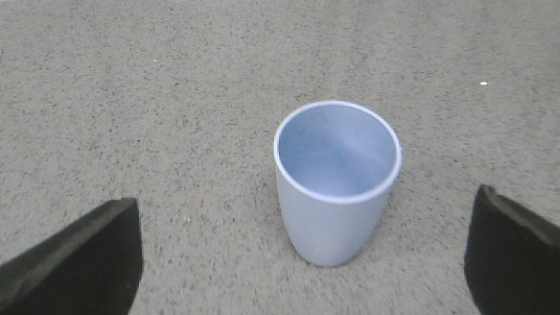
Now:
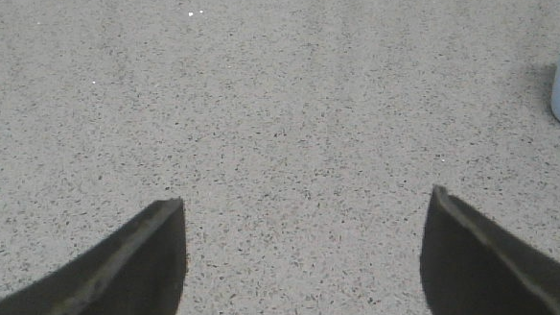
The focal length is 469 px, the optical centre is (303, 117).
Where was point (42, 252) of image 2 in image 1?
out of view
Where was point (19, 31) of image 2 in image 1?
[3, 121]
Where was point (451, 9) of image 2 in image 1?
[465, 92]
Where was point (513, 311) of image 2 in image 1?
on the gripper
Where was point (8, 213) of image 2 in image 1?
out of view
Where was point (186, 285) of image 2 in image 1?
out of view
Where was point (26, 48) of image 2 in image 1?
[10, 146]
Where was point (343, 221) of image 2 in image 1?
out of view
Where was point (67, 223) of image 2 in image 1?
out of view
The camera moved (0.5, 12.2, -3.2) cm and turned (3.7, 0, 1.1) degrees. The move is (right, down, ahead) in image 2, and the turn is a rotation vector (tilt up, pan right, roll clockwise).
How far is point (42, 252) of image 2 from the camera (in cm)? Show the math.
Same point in image 1: out of view, so can't triangulate
Estimated depth ~ 28.7 cm
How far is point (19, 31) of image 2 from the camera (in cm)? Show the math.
Same point in image 1: (3, 121)
Lens distortion: small
Corrected for the turn = (3, 121) rotated by (-3.7, 0, -1.1) degrees = (3, 157)
Shift in y = 157 - 31 = 126 px
Pixels from centre = 157 - 117 = 40 px
Depth = (focal length * move down - pixels from centre * move ahead) / shift = (469 * 12.2 - 40 * (-3.2)) / 126 = (5721.8 - (-128)) / 126 = 5849.8 / 126 = 46.4 cm
